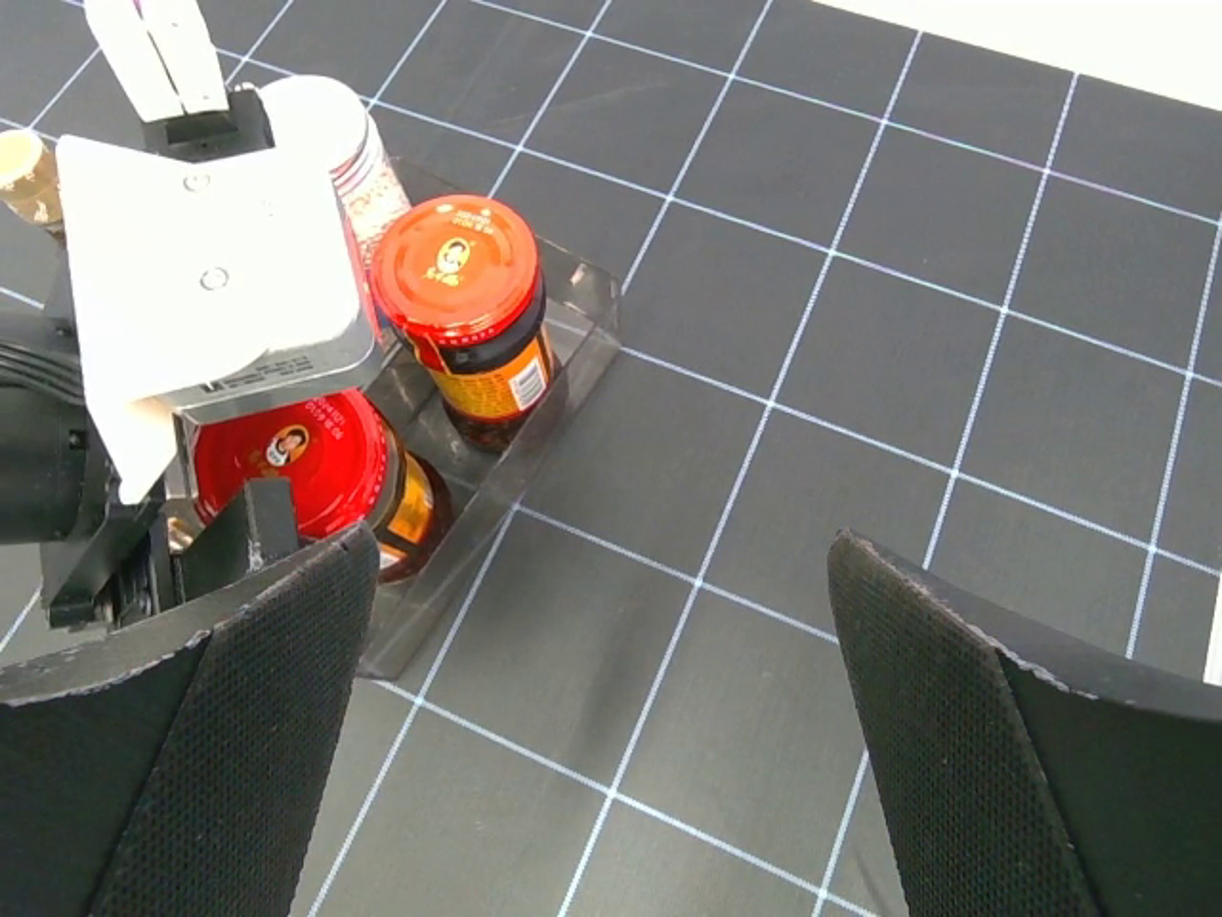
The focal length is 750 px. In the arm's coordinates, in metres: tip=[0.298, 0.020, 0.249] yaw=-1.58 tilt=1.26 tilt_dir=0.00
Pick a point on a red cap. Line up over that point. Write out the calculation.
Red cap: pixel (455, 262)
Spot straight below the gripper: (619, 675)
Offset right in the image ≈ -0.062 m
Offset up in the image ≈ 0.138 m
Image right, in the arm's axes = (cos(yaw), sin(yaw)) = (cos(-1.58), sin(-1.58)) = (-0.009, -1.000)
Image up, in the arm's axes = (-sin(yaw), cos(yaw)) = (1.000, -0.009)
Move = offset right × image right + offset up × image up = -0.062 × (-0.009, -1.000) + 0.138 × (1.000, -0.009) = (0.139, 0.061) m
Goal = tip + move = (0.298, 0.020) + (0.139, 0.061) = (0.437, 0.081) m
Length of the move = √(0.139² + 0.061²) = 0.152 m
Lined up before moving (within 0.02 m)? 0.152 ≥ 0.02, so no
